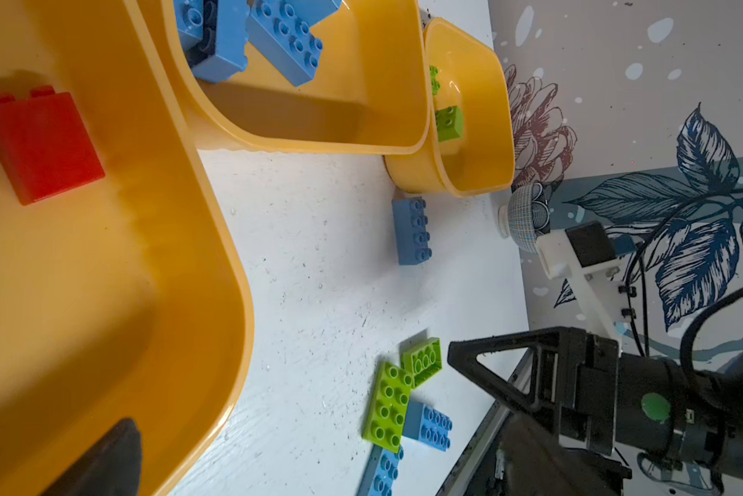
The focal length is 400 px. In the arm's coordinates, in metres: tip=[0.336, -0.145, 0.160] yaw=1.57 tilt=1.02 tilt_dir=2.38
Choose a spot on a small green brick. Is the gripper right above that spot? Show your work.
Small green brick: pixel (392, 382)
Spot straight below the gripper: (89, 368)
Gap right in the image ≈ 0.251 m
Gap up in the image ≈ -0.042 m
Image right, in the arm's axes = (cos(yaw), sin(yaw)) = (cos(1.57), sin(1.57)) = (0.001, 1.000)
Image up, in the arm's axes = (-sin(yaw), cos(yaw)) = (-1.000, 0.001)
Move = gap right × image right + gap up × image up = 0.251 × (0.001, 1.000) + (-0.042) × (-1.000, 0.001) = (0.042, 0.251) m
Target = tip + move = (0.336, -0.145) + (0.042, 0.251) = (0.378, 0.106) m
Distance to move = √(0.042² + 0.251²) = 0.254 m
Lined up (within 0.02 m)? 0.254 ≥ 0.02, so no
